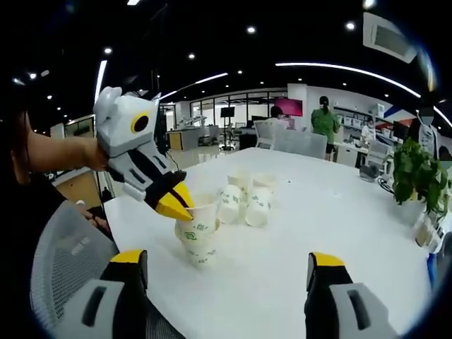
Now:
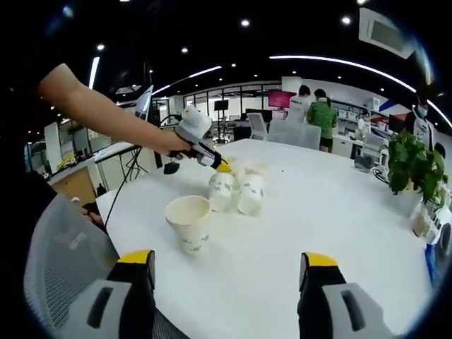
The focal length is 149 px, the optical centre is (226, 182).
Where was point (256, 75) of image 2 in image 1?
[262, 83]
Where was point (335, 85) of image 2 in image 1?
[340, 91]
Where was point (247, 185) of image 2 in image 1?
[255, 198]
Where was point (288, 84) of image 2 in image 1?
[294, 91]
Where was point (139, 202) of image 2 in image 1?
[146, 211]
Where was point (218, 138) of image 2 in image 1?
[224, 145]
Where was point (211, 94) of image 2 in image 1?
[217, 101]
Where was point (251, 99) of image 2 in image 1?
[257, 106]
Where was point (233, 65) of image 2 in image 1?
[239, 72]
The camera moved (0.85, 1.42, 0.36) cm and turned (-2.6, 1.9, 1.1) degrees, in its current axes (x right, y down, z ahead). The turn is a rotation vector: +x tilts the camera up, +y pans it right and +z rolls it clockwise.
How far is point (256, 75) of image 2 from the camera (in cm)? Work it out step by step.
Same point in image 1: (262, 83)
Lens distortion: too large to triangulate
Estimated depth ≈ 441.3 cm
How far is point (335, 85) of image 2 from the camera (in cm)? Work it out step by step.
Same point in image 1: (340, 91)
Lens distortion: too large to triangulate
Estimated depth ≈ 319.6 cm
